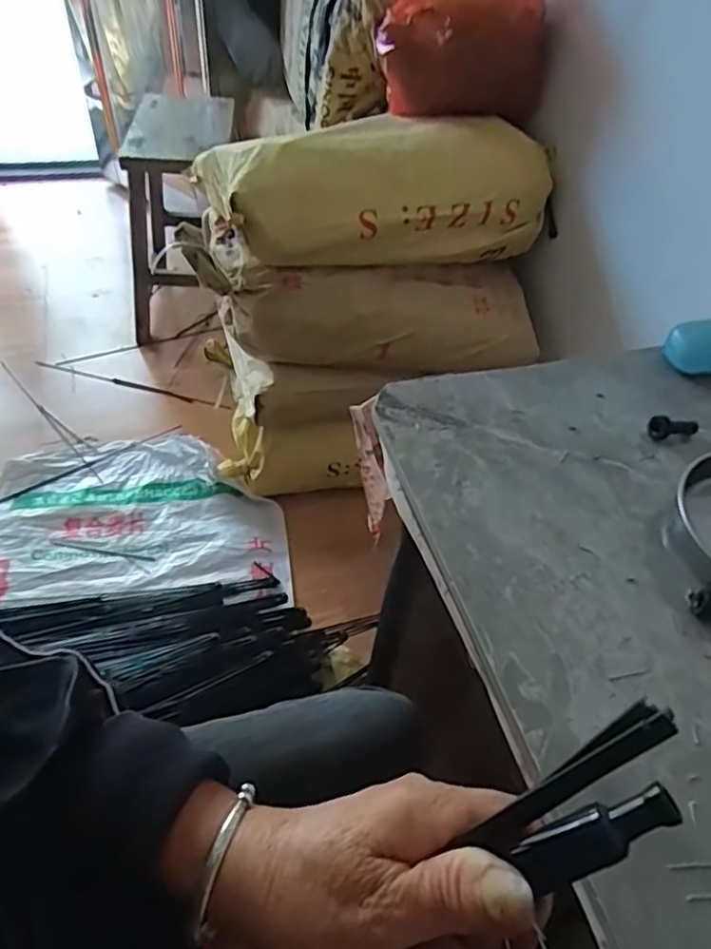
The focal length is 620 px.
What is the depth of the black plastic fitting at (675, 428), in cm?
48.1
